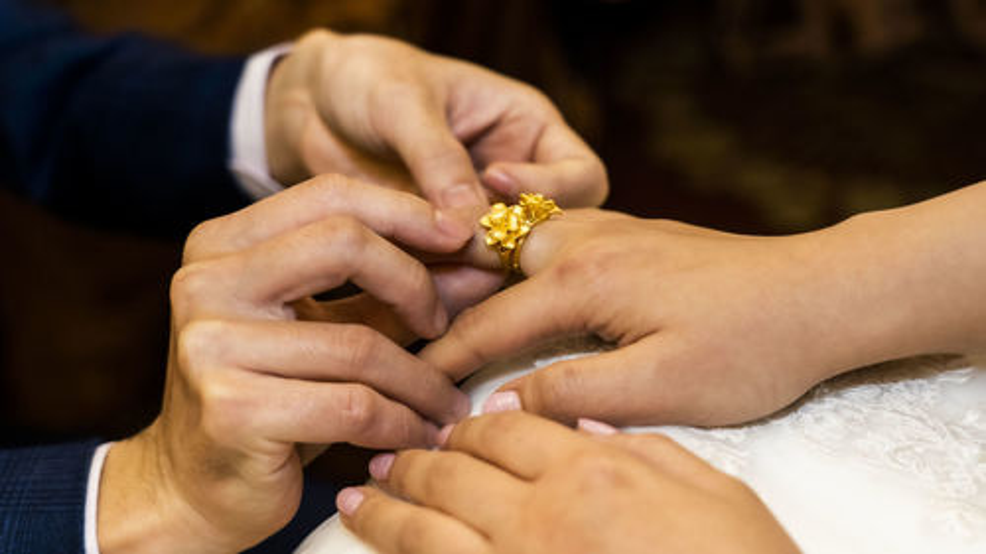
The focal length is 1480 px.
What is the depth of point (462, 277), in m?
0.455
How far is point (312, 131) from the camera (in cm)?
57.8
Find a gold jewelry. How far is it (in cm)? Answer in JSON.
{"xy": [515, 225], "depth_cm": 44.7}
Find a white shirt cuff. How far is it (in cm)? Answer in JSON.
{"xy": [253, 125], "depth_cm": 61.1}
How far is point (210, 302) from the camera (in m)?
0.414
